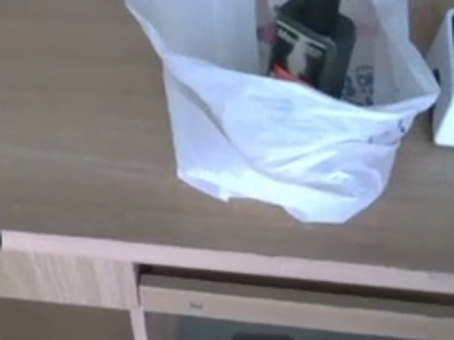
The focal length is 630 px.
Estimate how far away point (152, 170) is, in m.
0.528
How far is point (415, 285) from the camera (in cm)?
48.7
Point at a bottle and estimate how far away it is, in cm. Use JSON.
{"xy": [314, 38], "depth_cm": 48.1}
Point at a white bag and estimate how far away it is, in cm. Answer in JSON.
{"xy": [283, 145], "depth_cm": 44.9}
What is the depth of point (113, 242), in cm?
48.8
